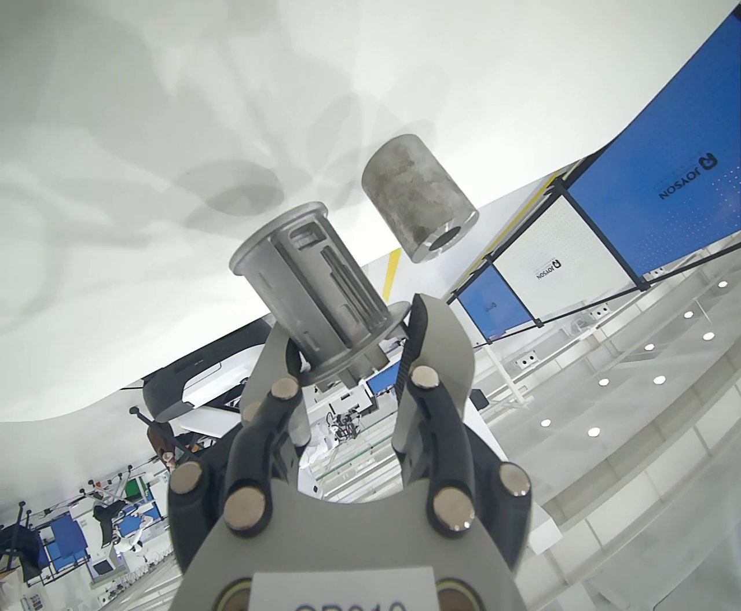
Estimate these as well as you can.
[INFO] object width the plain grey metal cylinder seen at x=418, y=197 (cm): 3.9
[INFO] the plain grey metal cylinder seen at x=418, y=197 overall length (cm): 6.1
[INFO] 3D distance between the ribbed metal cylinder seen at x=309, y=290 and the plain grey metal cylinder seen at x=418, y=197 (cm): 7.1
[INFO] the ribbed metal cylinder seen at x=309, y=290 observed depth (cm): 9.4
